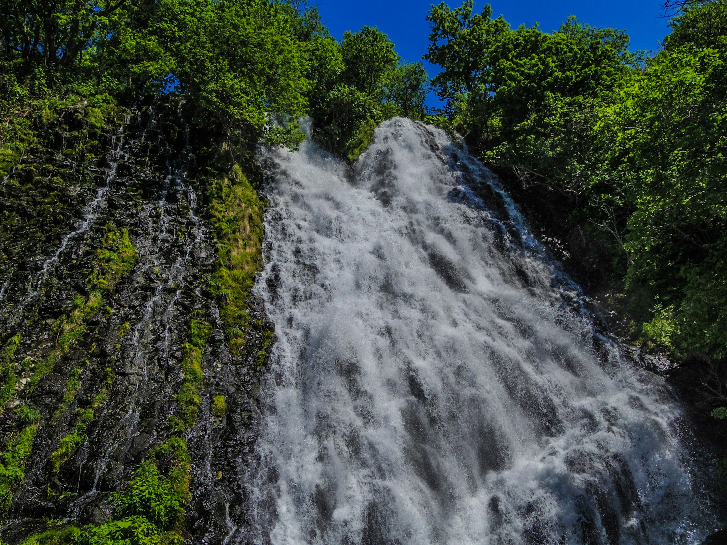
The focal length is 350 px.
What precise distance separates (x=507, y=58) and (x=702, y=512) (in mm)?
20929

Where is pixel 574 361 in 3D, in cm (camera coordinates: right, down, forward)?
(633, 266, 1048)

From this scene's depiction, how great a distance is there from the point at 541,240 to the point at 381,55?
47.9 ft

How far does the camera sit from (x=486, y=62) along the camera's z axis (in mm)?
20500

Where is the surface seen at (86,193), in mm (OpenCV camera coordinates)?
(-8629, -2448, 10875)

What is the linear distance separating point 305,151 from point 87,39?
9.60 meters

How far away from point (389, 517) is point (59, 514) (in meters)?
6.31

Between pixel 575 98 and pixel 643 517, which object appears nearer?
pixel 643 517

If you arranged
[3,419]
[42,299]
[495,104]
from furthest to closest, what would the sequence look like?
[495,104]
[42,299]
[3,419]

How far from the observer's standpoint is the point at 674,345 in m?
10.3

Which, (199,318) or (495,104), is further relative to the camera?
(495,104)

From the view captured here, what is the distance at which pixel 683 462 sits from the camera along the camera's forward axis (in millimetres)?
8617

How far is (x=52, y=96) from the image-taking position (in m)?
12.5

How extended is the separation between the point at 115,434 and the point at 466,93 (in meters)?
25.6

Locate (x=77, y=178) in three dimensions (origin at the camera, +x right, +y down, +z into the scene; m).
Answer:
(-9.07, -2.98, 11.07)

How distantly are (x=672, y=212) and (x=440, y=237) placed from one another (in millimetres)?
7162

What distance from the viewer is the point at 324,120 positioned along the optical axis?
60.7 ft

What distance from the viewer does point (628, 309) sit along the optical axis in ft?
38.8

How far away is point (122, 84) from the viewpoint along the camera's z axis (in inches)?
564

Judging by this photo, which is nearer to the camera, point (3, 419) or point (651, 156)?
point (3, 419)

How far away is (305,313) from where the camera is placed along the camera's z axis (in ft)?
37.1

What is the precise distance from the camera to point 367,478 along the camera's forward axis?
800cm

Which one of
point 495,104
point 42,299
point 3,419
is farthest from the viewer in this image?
point 495,104
